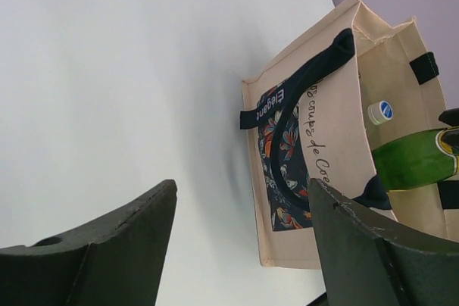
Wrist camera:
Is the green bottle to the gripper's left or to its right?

From what I can see, right.

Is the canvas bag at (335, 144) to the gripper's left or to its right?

From what I can see, right.

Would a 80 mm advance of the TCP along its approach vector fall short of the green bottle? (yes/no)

Yes.

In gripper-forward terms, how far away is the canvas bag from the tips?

Approximately 138 mm.

